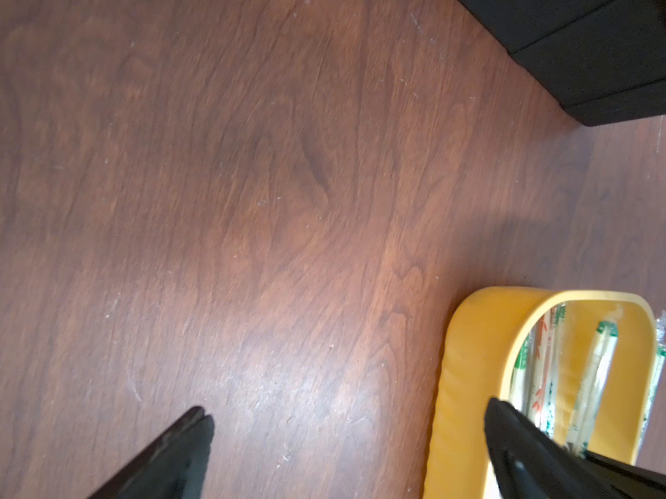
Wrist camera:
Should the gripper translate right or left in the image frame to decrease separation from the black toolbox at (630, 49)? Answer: right
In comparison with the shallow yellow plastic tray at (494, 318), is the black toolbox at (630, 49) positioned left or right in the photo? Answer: right
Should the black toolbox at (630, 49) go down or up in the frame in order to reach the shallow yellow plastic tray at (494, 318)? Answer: down
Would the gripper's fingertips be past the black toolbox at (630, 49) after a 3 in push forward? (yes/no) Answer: no
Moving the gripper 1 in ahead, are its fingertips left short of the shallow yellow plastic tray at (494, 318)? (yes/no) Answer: yes
